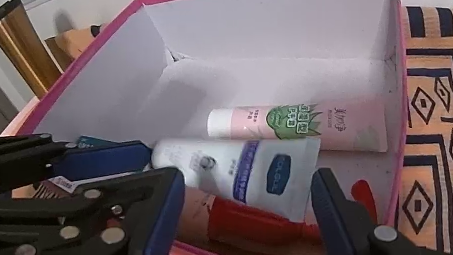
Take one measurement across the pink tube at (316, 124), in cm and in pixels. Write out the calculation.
Actual size ≈ 14.6 cm
Edge pixels: (207, 124), (385, 124)
Apparent size = 385 - 207 = 178 px
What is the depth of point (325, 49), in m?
0.31
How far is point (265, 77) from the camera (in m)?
0.33
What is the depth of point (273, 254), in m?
0.17
